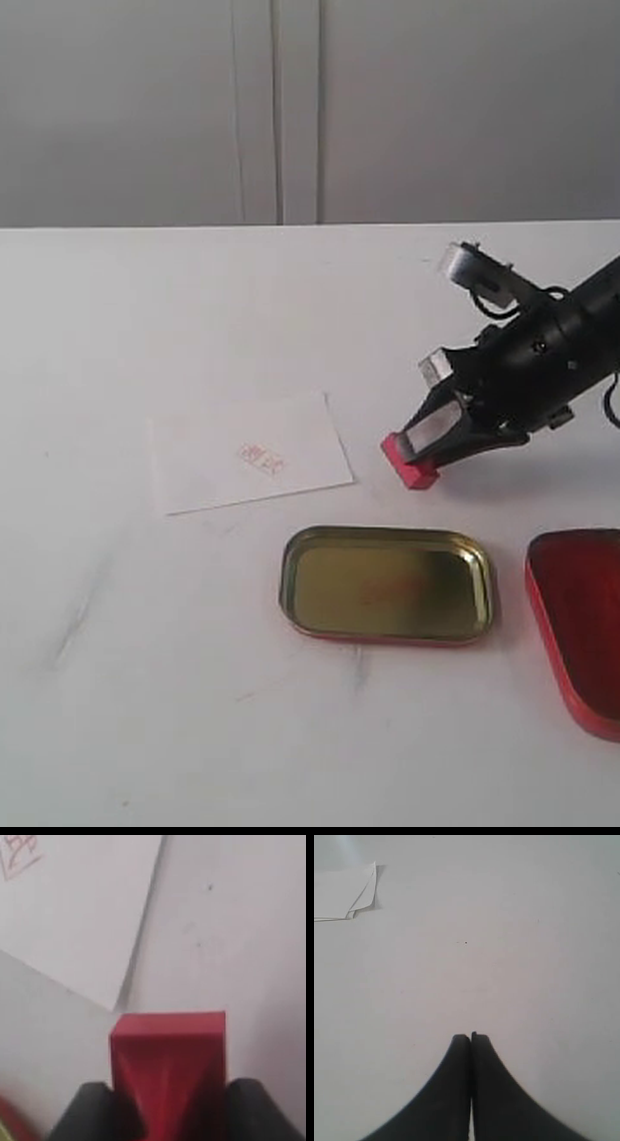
Depth reading at the red stamp at column 171, row 1068?
11 centimetres.
Depth reading at the spot at column 196, row 1024?
12 centimetres.
Depth reading at the spot at column 281, row 851?
14 centimetres.
Depth reading at the spot at column 49, row 1103?
18 centimetres.
Depth reading at the spot at column 65, row 913?
18 centimetres.
